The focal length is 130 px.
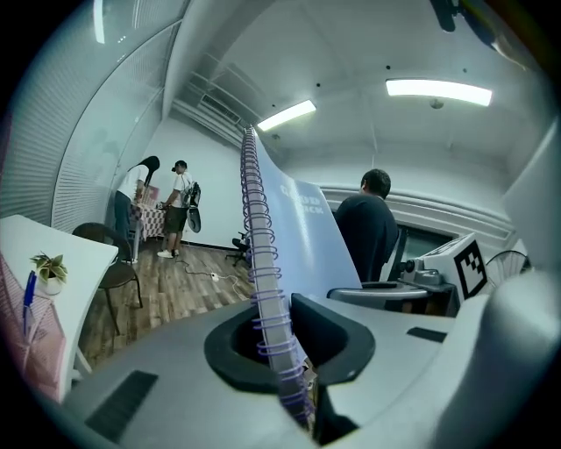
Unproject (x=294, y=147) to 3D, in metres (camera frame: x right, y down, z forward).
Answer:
(0.295, -2.061, 3.122)

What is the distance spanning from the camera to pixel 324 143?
8.595 feet

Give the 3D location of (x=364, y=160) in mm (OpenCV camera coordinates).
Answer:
(1551, -1264, 2135)

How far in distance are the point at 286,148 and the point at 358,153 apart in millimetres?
1895

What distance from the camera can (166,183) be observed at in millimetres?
2080

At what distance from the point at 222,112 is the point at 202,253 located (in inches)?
116.45

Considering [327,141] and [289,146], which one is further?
[289,146]

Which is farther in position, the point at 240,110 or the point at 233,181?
the point at 233,181

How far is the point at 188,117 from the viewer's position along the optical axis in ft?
6.63

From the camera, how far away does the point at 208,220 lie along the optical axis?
2912 mm

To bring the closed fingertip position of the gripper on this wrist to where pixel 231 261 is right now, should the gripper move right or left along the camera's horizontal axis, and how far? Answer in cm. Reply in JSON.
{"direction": "left", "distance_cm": 113.9}

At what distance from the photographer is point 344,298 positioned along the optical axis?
0.425ft

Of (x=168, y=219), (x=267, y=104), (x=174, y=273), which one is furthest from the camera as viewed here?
(x=267, y=104)

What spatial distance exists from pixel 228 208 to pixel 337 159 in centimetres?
281.1

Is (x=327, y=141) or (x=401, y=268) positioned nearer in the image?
(x=401, y=268)

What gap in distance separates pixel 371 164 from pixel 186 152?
145.79 inches

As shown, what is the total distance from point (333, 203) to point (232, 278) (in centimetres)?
216.8

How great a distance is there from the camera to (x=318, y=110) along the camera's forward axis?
1.87 meters

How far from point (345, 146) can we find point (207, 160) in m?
3.07

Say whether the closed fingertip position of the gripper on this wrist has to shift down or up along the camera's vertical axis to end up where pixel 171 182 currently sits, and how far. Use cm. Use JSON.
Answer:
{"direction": "up", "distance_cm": 95.3}

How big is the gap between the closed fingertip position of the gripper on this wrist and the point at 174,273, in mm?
2121

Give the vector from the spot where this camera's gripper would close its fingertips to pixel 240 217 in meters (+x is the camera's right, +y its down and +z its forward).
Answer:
(-1.166, -0.307, 3.427)

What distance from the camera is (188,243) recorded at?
2.64 meters

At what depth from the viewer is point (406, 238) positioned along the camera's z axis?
69.43 inches

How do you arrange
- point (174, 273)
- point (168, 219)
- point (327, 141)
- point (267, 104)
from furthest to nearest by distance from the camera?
point (327, 141)
point (267, 104)
point (168, 219)
point (174, 273)

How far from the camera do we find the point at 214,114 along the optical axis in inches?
77.66

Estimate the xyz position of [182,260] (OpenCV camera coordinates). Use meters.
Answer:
(-1.710, 0.579, 1.917)
